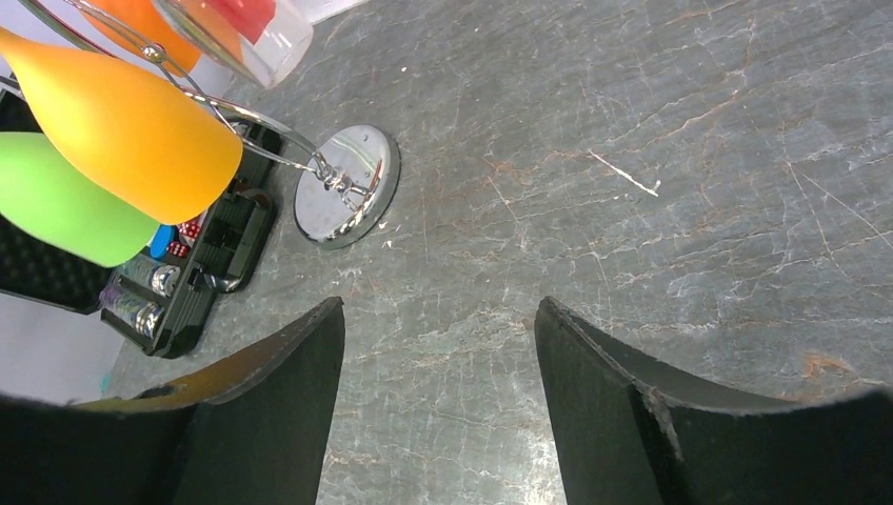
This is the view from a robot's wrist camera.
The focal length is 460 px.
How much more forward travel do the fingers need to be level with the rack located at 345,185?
276 millimetres
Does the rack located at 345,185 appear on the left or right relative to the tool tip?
left
